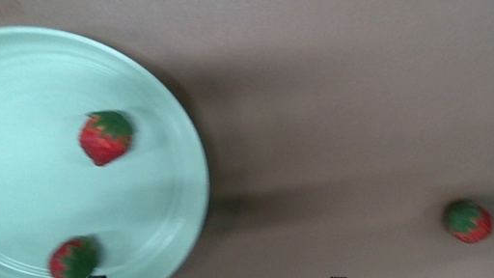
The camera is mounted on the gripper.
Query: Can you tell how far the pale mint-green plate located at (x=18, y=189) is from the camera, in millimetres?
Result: Around 254 mm.
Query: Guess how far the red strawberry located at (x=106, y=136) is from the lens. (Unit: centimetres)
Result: The red strawberry located at (x=106, y=136) sits about 23 cm away.
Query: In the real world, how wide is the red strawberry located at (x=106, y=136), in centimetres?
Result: Maybe 3 cm.
